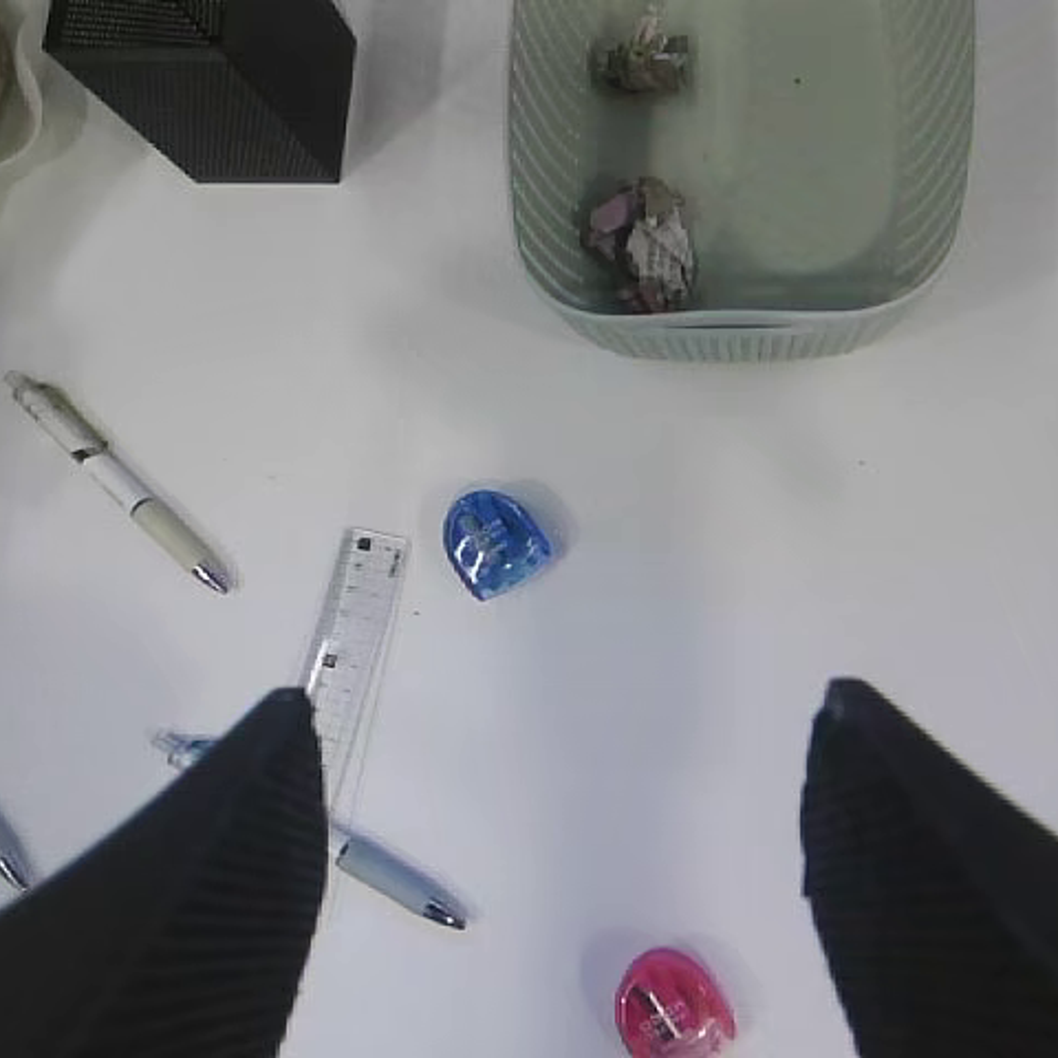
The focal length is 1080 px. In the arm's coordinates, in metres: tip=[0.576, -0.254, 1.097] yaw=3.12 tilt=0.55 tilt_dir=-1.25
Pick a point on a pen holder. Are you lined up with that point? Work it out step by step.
Pen holder: pixel (236, 87)
Spot straight below the gripper: (702, 621)
Offset right in the image ~ -0.165 m
Offset up in the image ~ 0.202 m
Image right, in the arm's axes = (cos(yaw), sin(yaw)) = (cos(3.12), sin(3.12)) = (-1.000, 0.022)
Image up, in the arm's axes = (-sin(yaw), cos(yaw)) = (-0.022, -1.000)
Move = offset right * image right + offset up * image up = -0.165 * (-1.000, 0.022) + 0.202 * (-0.022, -1.000) = (0.161, -0.206) m
New position = tip + move = (0.576, -0.254) + (0.161, -0.206) = (0.737, -0.460) m
Distance to move = sqrt(0.161**2 + (-0.206)**2) = 0.261 m
Lined up (within 0.02 m)? 0.261 >= 0.02, so no
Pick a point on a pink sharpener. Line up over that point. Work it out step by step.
Pink sharpener: pixel (673, 1008)
Spot straight below the gripper: (702, 621)
Offset right in the image ~ -0.012 m
Offset up in the image ~ -0.134 m
Image right, in the arm's axes = (cos(yaw), sin(yaw)) = (cos(3.12), sin(3.12)) = (-1.000, 0.022)
Image up, in the arm's axes = (-sin(yaw), cos(yaw)) = (-0.022, -1.000)
Move = offset right * image right + offset up * image up = -0.012 * (-1.000, 0.022) + (-0.134) * (-0.022, -1.000) = (0.015, 0.134) m
New position = tip + move = (0.576, -0.254) + (0.015, 0.134) = (0.591, -0.120) m
Distance to move = sqrt(0.015**2 + 0.134**2) = 0.135 m
Lined up before moving (within 0.02 m)? 0.135 >= 0.02, so no
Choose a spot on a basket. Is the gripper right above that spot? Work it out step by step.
Basket: pixel (814, 137)
Spot straight below the gripper: (702, 621)
Offset right in the image ~ 0.049 m
Offset up in the image ~ 0.197 m
Image right, in the arm's axes = (cos(yaw), sin(yaw)) = (cos(3.12), sin(3.12)) = (-1.000, 0.022)
Image up, in the arm's axes = (-sin(yaw), cos(yaw)) = (-0.022, -1.000)
Move = offset right * image right + offset up * image up = 0.049 * (-1.000, 0.022) + 0.197 * (-0.022, -1.000) = (-0.053, -0.196) m
New position = tip + move = (0.576, -0.254) + (-0.053, -0.196) = (0.523, -0.450) m
Distance to move = sqrt((-0.053)**2 + (-0.196)**2) = 0.203 m
Lined up (within 0.02 m)? 0.203 >= 0.02, so no
